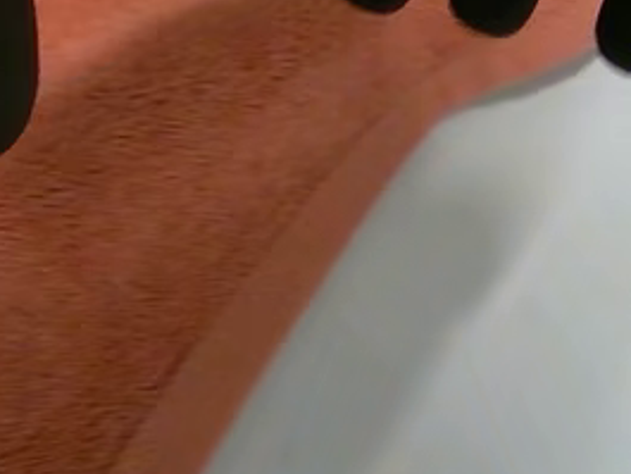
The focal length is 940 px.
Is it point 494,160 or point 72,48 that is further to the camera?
point 494,160

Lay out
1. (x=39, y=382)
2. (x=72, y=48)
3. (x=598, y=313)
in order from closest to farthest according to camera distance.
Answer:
(x=39, y=382) < (x=72, y=48) < (x=598, y=313)

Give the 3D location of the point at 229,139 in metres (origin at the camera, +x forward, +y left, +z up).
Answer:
(0.207, 0.019, 0.022)

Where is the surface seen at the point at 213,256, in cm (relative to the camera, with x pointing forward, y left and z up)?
(19.3, 2.1, -0.4)

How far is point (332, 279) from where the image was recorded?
0.203 m

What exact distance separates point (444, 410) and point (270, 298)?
4.3cm

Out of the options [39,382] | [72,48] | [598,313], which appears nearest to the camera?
[39,382]

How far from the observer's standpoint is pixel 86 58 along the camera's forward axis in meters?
0.200

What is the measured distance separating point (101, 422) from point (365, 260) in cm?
6.9

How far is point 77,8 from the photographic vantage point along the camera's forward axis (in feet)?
0.672

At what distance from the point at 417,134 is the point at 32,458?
0.119m

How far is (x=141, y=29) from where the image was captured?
0.688 feet

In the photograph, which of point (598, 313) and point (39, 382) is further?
point (598, 313)

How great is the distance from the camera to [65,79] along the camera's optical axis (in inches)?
7.70

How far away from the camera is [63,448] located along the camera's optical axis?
163 millimetres

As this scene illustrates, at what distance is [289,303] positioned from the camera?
7.70 inches

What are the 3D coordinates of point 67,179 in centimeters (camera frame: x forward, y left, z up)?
(18.6, 4.9, 1.2)

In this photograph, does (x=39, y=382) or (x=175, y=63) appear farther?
(x=175, y=63)

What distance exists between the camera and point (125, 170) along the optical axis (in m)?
0.192

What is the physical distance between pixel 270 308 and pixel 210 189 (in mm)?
28

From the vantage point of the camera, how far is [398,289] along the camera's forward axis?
0.684ft

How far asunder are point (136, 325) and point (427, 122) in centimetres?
9.5

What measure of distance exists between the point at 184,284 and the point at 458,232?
0.230ft
